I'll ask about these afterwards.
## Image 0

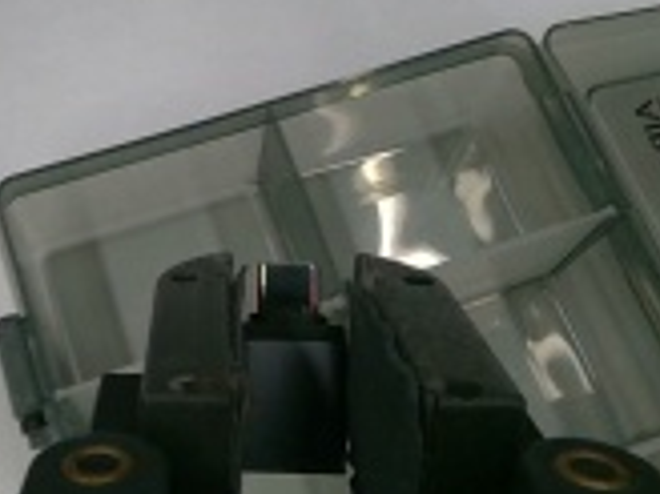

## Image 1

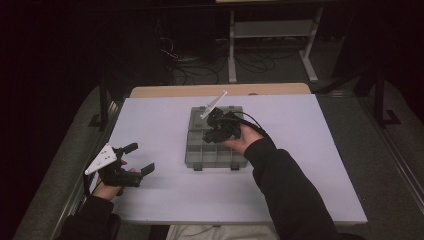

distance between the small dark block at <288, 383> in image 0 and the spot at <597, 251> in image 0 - 166 millimeters
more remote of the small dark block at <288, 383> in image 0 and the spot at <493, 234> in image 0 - The spot at <493, 234> in image 0
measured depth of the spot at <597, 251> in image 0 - 238 millimeters
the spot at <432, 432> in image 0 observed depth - 72 millimeters
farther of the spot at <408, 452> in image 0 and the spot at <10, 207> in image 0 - The spot at <10, 207> in image 0
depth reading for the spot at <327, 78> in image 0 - 252 millimeters
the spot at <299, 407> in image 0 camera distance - 90 millimeters
